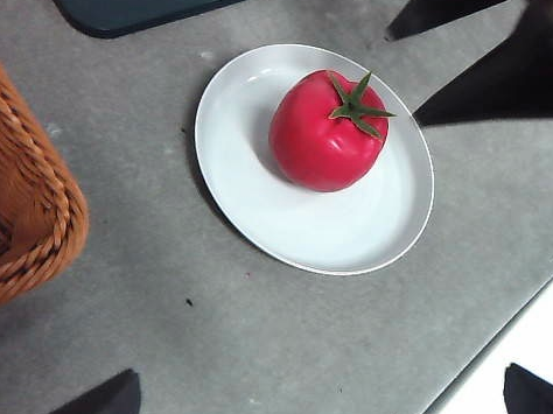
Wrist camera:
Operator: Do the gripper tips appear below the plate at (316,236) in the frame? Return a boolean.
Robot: True.
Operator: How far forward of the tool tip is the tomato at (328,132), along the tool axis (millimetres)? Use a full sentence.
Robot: The fingertips would draw level with the tomato at (328,132) after a forward move of 241 millimetres.
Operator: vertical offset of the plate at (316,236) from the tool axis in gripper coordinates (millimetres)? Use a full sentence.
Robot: The up/down offset of the plate at (316,236) from the tool axis, in the gripper's own frame, is 50 millimetres down.
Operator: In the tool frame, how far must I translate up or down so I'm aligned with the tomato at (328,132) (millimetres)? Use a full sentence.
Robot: The up/down move of the end effector in its own frame that lines it up with the tomato at (328,132) is 25 millimetres up.
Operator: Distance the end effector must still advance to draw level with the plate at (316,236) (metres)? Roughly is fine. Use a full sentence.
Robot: The approach depth from the fingertips to the plate at (316,236) is about 0.25 metres.
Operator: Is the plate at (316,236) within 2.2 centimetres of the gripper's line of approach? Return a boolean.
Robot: False
